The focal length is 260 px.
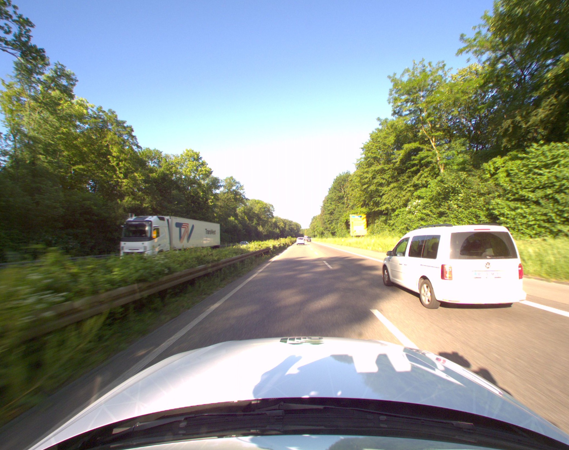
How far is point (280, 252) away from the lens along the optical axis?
2872 cm

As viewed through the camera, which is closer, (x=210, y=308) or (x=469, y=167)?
(x=210, y=308)

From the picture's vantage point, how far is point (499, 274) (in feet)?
13.3

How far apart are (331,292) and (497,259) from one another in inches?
160

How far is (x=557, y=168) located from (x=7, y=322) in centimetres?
1872

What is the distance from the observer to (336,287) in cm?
814

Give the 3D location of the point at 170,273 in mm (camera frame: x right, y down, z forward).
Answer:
(-2539, 1074, 6027)

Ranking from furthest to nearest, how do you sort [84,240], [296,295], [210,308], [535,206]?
[84,240] > [535,206] > [296,295] > [210,308]

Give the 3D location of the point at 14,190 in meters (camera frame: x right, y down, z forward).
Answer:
(-17.84, -2.24, 18.63)

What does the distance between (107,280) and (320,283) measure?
20.1 ft

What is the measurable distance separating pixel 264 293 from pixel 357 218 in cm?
4609

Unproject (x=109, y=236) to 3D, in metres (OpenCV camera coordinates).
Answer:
(-17.02, 1.15, 26.78)

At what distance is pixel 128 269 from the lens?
5.00 m

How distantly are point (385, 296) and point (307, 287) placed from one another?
2509 millimetres

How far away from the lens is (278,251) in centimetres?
3068

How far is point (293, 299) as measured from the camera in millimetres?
6649

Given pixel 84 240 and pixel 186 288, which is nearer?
pixel 186 288

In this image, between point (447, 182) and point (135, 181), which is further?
point (135, 181)

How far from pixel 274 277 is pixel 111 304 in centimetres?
683

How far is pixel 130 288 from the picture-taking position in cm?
475

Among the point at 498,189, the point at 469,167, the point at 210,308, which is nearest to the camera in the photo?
the point at 210,308

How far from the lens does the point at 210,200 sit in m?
53.9

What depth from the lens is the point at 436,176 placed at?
97.5ft
